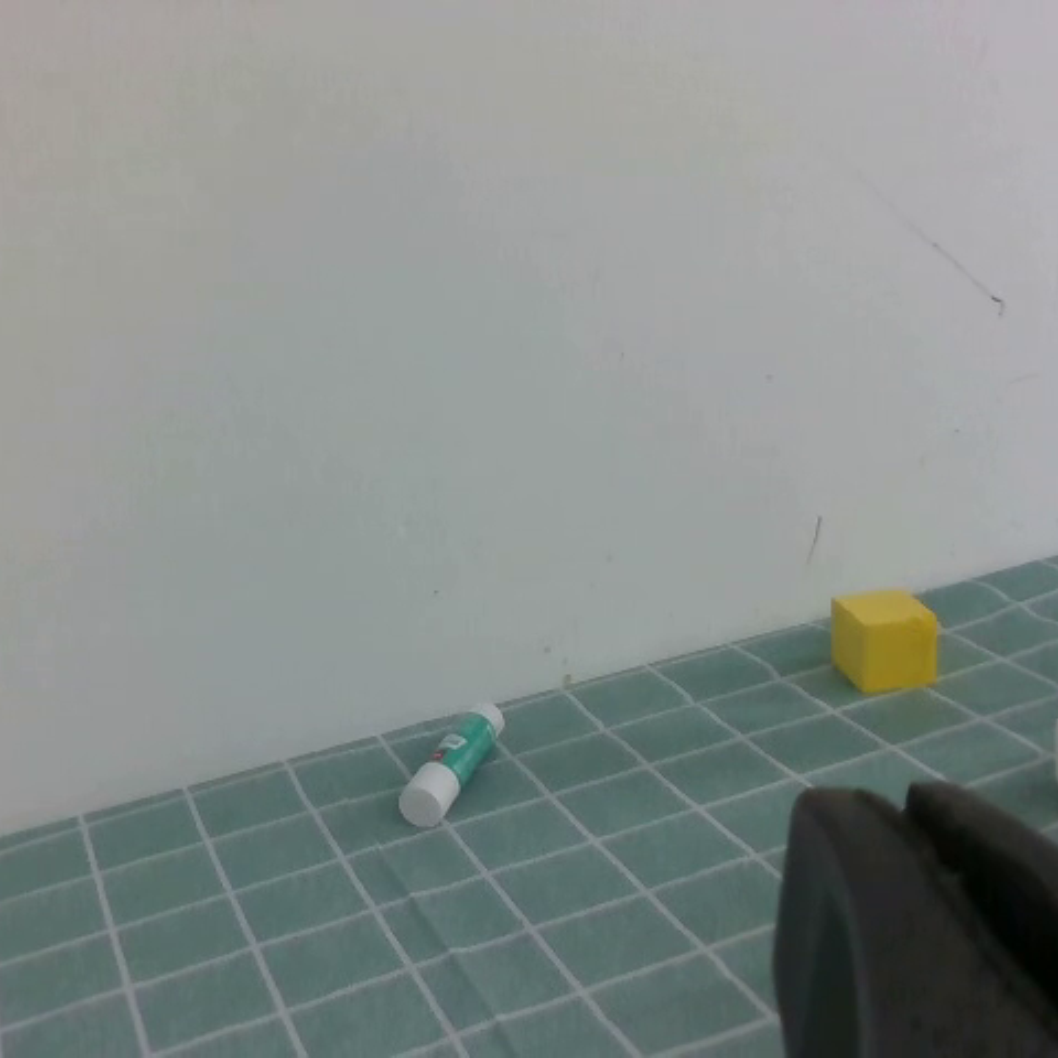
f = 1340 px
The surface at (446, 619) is 5.1 cm above the tabletop.
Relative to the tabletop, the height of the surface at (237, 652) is 6.1 cm.
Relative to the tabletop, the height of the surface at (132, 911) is 0.0 cm.
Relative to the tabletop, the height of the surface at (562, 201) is 24.3 cm.
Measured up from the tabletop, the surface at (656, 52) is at 30.1 cm.
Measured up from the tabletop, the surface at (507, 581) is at 6.4 cm.
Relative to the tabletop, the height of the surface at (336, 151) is 27.9 cm.
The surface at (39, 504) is 15.2 cm above the tabletop.
